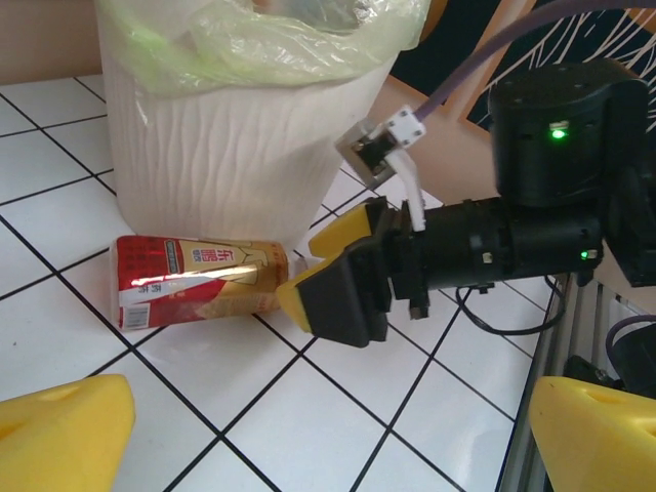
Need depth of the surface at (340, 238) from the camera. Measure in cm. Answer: I'd say 34.4 cm.
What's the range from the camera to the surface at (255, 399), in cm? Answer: Approximately 32.7 cm.
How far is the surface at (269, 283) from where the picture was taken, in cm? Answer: Somewhere near 34.9 cm.
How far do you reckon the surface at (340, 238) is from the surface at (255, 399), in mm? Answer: Straight line: 149 mm.
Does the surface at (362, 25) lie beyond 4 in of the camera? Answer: Yes
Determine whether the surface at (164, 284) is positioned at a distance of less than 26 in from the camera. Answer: Yes
